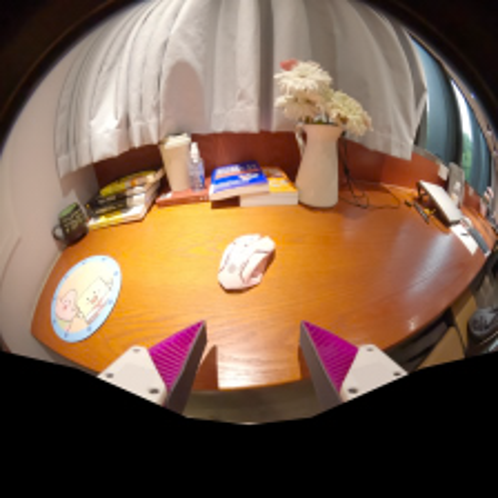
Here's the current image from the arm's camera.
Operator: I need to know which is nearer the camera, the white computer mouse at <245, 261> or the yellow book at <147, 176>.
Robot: the white computer mouse
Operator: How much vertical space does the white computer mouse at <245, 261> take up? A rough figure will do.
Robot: 0.04 m
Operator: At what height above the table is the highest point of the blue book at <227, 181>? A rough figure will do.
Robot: 0.06 m
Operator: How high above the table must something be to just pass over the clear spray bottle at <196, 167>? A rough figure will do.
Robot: 0.16 m
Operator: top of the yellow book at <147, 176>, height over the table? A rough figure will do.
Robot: 0.10 m
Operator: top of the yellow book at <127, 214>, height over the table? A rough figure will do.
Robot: 0.03 m
